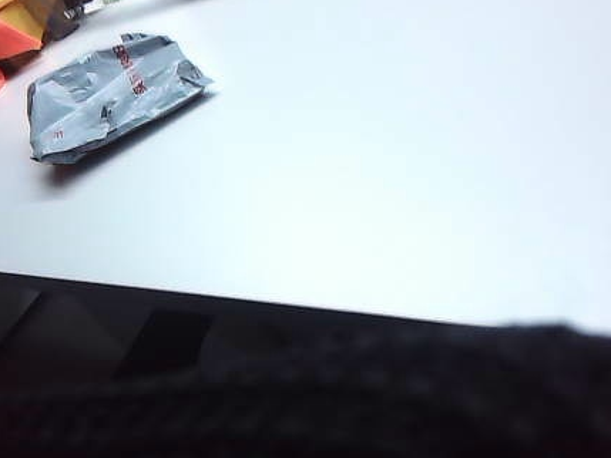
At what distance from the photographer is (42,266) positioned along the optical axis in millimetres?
642

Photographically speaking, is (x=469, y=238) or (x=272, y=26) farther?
(x=272, y=26)

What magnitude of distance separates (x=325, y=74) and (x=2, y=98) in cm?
85.7

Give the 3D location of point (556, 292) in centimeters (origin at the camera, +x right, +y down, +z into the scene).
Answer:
(13.2, 3.3, 34.3)

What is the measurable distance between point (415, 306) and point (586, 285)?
93 mm

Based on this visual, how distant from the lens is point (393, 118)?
0.557 m

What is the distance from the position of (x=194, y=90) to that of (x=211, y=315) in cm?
39.0

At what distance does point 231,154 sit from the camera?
64.3 centimetres

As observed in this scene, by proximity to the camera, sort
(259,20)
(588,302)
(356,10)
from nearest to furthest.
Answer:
(588,302)
(356,10)
(259,20)

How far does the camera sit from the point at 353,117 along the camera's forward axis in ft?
1.930

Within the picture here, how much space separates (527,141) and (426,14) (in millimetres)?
288

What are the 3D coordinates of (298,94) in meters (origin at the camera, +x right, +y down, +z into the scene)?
(-0.007, -0.141, 0.680)

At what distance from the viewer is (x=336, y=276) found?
1.419 ft

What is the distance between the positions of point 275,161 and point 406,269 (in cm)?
22.5

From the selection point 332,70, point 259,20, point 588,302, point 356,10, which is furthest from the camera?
point 259,20

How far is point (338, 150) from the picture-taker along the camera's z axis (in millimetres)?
558

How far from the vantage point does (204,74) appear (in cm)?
80.1

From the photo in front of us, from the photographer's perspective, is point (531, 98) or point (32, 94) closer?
point (531, 98)

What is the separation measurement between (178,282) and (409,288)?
0.662 feet

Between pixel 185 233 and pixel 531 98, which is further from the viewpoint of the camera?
pixel 185 233

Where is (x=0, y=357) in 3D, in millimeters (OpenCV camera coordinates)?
(-1094, 463, 2318)

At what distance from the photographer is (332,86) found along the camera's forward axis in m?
0.658

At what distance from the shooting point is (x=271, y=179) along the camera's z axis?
1.867ft
